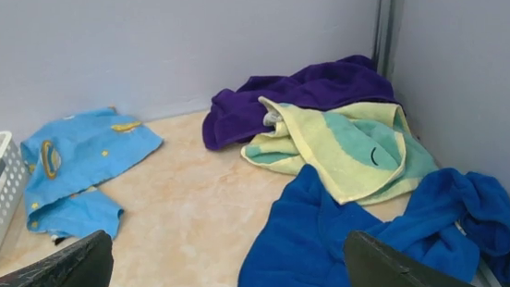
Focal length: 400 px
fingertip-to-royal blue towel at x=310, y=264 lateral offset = right 8 centimeters
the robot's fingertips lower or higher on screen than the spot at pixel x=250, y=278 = higher
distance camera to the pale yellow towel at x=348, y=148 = 54 centimeters
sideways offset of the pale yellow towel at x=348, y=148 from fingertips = right 15 centimeters
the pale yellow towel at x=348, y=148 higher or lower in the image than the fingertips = higher
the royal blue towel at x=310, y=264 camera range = 45 centimeters
